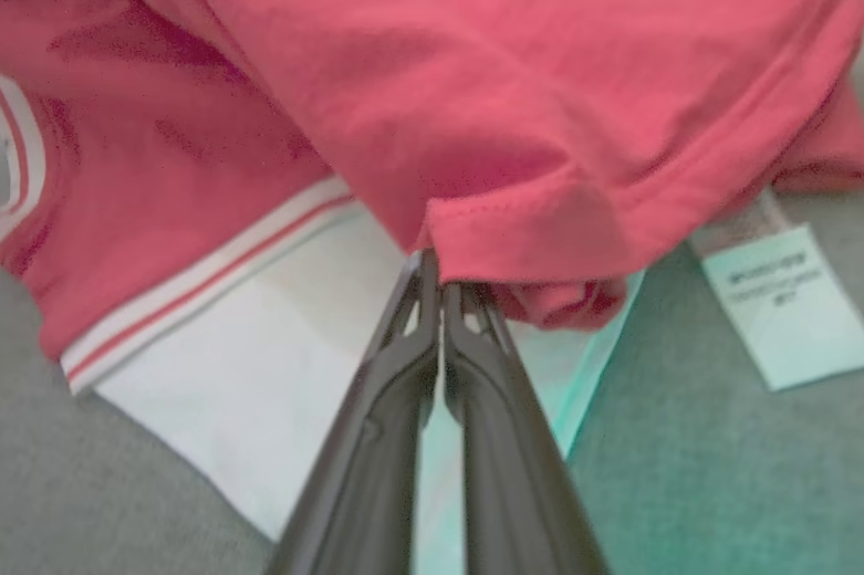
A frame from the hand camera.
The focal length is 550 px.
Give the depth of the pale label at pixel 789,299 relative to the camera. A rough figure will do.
Somewhere near 0.13 m.
